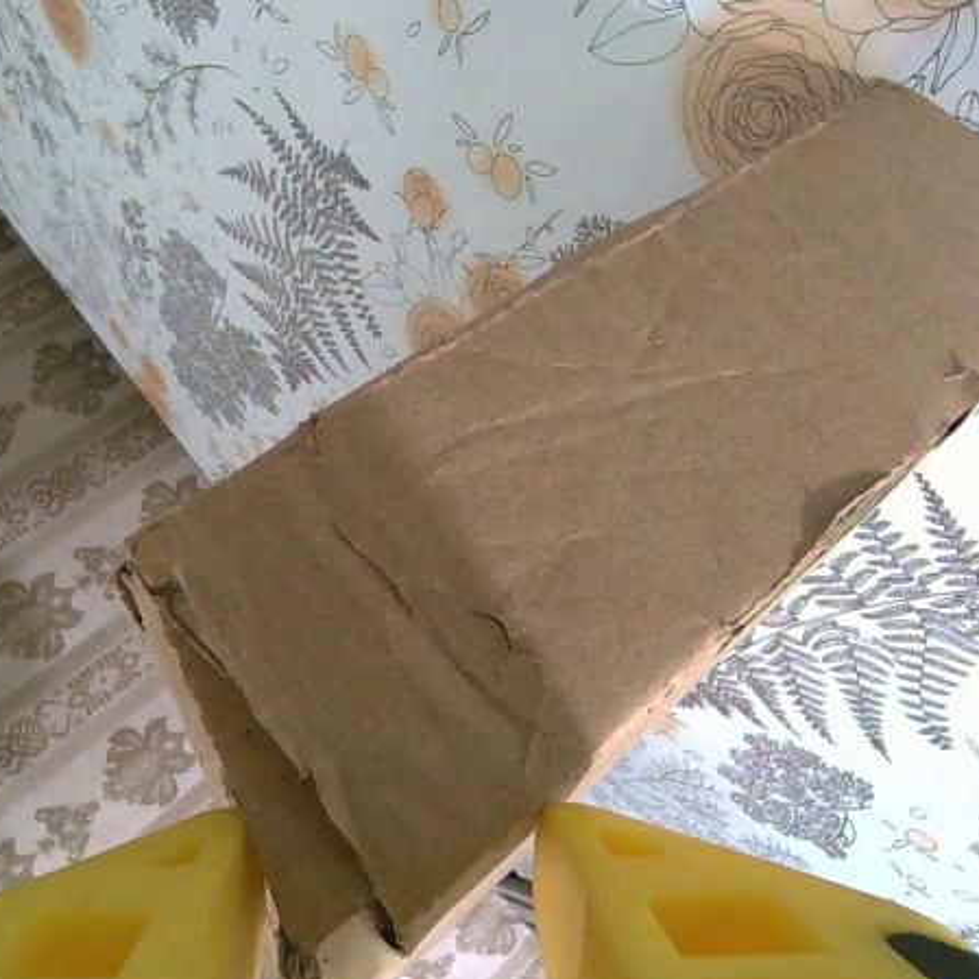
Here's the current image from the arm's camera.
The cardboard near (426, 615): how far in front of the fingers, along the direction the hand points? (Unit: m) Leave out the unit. 0.012
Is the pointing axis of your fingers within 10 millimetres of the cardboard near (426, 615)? No
